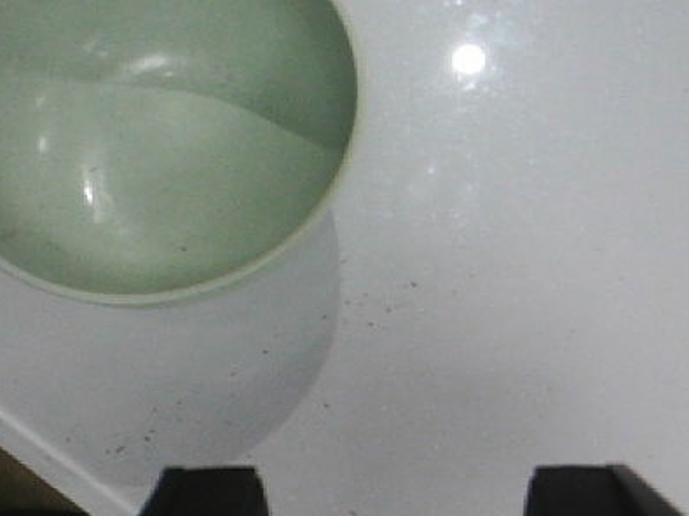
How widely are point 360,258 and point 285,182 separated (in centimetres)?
3.9

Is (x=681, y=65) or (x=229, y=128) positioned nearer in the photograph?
(x=229, y=128)

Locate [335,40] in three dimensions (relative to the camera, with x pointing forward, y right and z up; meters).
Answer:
(0.276, -0.003, 0.068)

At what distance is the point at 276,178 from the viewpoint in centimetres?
31.1

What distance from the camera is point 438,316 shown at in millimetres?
309

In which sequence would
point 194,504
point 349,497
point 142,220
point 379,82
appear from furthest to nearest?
point 379,82, point 142,220, point 349,497, point 194,504

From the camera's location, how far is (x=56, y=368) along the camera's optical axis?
0.303m

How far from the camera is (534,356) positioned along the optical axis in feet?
0.996

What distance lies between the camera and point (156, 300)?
0.257 metres

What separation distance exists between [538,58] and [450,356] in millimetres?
127

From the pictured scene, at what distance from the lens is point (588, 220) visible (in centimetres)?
32.1

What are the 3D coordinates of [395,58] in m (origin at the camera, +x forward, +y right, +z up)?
(0.343, 0.020, 0.079)

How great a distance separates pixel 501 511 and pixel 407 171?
12.9 centimetres

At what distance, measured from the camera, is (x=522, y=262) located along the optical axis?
0.315 metres

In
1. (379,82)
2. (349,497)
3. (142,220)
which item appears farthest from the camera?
(379,82)

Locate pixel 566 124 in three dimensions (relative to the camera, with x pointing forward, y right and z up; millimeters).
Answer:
(334, 86, 52)

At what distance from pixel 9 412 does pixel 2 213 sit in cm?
7.3

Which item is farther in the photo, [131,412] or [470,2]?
[470,2]

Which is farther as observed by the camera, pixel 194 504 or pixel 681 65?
pixel 681 65

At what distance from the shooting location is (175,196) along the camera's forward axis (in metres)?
0.312

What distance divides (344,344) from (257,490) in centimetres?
19.9

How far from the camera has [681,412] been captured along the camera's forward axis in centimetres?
29.7

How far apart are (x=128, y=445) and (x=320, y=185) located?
0.110 m
